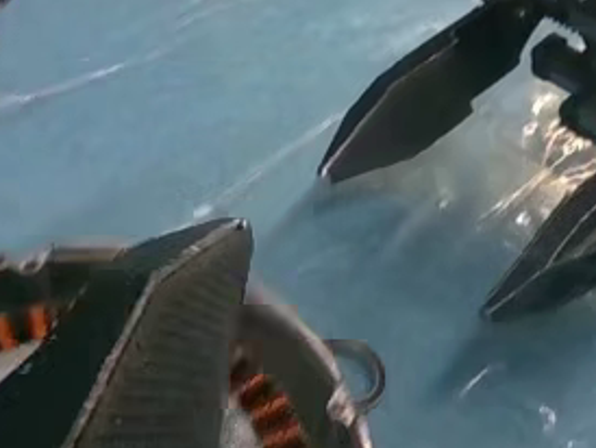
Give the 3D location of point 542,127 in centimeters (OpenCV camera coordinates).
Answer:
(8.3, -3.3, 28.0)

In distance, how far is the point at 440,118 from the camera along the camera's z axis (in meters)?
0.236

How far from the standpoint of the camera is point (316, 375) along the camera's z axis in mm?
161

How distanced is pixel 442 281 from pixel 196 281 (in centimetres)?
14.1

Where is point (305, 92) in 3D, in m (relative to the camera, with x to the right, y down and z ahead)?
(0.003, -0.042, 0.271)

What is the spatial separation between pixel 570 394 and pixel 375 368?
48mm

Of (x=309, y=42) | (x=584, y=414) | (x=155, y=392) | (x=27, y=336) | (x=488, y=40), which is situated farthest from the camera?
(x=309, y=42)

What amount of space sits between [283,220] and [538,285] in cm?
7.4

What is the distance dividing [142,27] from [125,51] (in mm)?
14

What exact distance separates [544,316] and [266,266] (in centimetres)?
7.3

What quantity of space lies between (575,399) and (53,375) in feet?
0.519

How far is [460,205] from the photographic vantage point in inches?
9.58

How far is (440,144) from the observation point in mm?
263

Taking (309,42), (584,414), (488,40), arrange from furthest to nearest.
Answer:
1. (309,42)
2. (488,40)
3. (584,414)

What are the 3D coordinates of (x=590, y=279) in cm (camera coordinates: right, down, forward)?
(6.6, 1.3, 18.5)

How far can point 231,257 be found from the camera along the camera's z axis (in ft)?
0.321

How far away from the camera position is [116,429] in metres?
0.070

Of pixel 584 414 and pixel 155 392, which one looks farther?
pixel 584 414

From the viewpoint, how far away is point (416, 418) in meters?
0.190

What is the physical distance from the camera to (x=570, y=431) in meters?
0.193

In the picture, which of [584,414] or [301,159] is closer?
[584,414]

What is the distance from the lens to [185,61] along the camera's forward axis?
0.889ft

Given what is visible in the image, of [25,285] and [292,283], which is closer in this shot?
[25,285]
